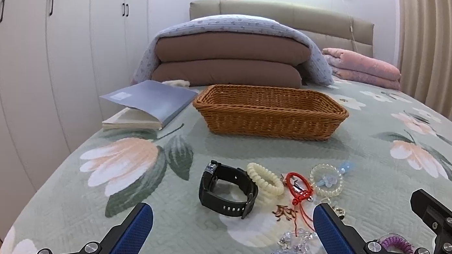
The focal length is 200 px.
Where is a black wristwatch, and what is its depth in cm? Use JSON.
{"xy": [215, 170], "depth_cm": 22.0}
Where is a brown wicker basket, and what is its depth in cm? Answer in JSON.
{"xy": [271, 112], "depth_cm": 31.1}
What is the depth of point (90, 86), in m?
1.027
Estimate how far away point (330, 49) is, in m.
1.348
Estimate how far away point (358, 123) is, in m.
0.448
